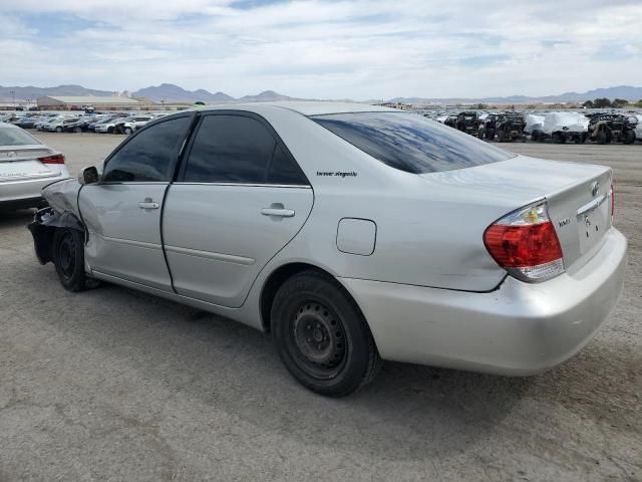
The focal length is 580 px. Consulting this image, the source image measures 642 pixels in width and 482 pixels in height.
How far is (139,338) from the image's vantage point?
4.20 m

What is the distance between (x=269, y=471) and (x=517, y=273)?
4.67ft

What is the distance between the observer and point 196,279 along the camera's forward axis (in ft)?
12.7

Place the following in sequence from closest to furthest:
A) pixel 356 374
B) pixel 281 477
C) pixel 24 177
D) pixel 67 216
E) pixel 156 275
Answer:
pixel 281 477
pixel 356 374
pixel 156 275
pixel 67 216
pixel 24 177

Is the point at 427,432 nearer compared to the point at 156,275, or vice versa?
the point at 427,432

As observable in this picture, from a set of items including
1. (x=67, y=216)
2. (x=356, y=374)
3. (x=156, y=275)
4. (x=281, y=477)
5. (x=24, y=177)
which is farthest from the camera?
(x=24, y=177)

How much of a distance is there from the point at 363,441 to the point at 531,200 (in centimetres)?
140

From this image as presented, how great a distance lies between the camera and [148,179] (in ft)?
13.9

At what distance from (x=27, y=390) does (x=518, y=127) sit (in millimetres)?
31209

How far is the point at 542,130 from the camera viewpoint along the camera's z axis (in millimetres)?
29453

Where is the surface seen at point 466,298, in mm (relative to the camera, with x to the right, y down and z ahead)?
(658, 260, 2615)

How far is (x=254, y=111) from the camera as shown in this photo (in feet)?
12.1

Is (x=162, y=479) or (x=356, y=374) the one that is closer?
(x=162, y=479)

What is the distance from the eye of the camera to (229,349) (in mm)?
3996

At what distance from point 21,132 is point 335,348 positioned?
7.43m

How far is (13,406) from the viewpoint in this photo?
328 centimetres

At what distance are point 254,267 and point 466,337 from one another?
136 cm

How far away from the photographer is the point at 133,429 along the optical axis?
3006mm

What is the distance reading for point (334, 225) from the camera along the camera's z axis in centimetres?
301

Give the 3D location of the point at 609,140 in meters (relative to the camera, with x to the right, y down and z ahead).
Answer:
(13.03, -4.56, 26.20)

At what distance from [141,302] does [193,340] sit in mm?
1048

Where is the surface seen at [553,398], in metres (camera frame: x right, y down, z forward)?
(1.28, 0.86, 3.18)
